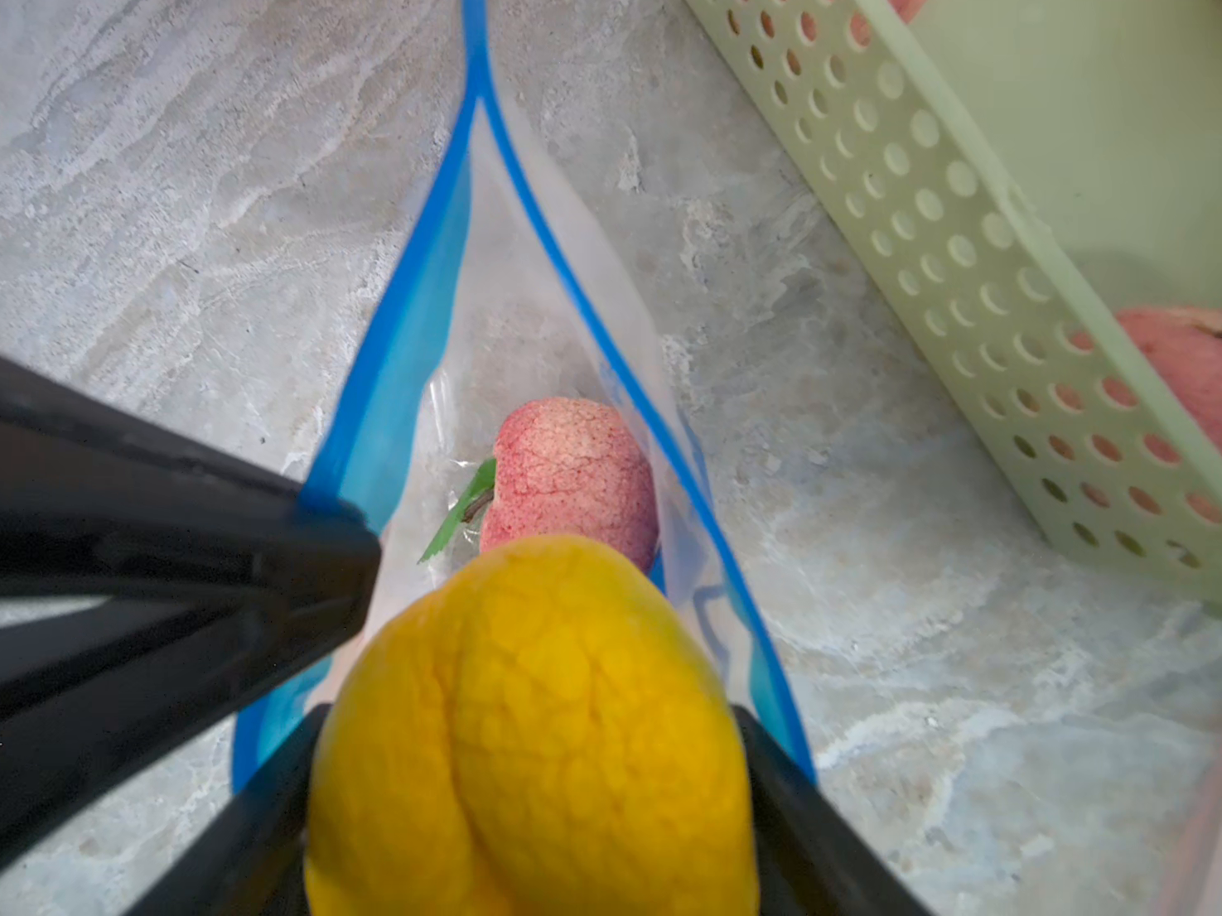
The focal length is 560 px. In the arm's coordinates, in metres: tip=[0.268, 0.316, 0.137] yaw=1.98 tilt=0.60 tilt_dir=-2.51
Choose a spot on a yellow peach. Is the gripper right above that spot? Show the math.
Yellow peach: pixel (531, 722)
Spot straight below the gripper: (537, 737)
Gap right in the picture ≈ 0.004 m
Gap up in the picture ≈ 0.014 m
Picture right, in the arm's axes = (cos(yaw), sin(yaw)) = (cos(1.98), sin(1.98)) = (-0.398, 0.917)
Picture up, in the arm's axes = (-sin(yaw), cos(yaw)) = (-0.917, -0.398)
Move = gap right × picture right + gap up × picture up = 0.004 × (-0.398, 0.917) + 0.014 × (-0.917, -0.398) = (-0.014, -0.002) m
Target = tip + move = (0.268, 0.316) + (-0.014, -0.002) = (0.254, 0.314) m
Distance to move = √((-0.014)² + (-0.002)²) = 0.014 m
Lined up (within 0.02 m)? 0.014 < 0.02, so yes
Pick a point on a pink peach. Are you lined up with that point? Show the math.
Pink peach: pixel (575, 472)
Spot straight below the gripper: (537, 737)
Gap right in the picture ≈ 0.002 m
Gap up in the picture ≈ 0.044 m
Picture right, in the arm's axes = (cos(yaw), sin(yaw)) = (cos(1.98), sin(1.98)) = (-0.398, 0.917)
Picture up, in the arm's axes = (-sin(yaw), cos(yaw)) = (-0.917, -0.398)
Move = gap right × picture right + gap up × picture up = 0.002 × (-0.398, 0.917) + 0.044 × (-0.917, -0.398) = (-0.041, -0.016) m
Target = tip + move = (0.268, 0.316) + (-0.041, -0.016) = (0.227, 0.300) m
Distance to move = √((-0.041)² + (-0.016)²) = 0.044 m
Lined up (within 0.02 m)? 0.044 ≥ 0.02, so no
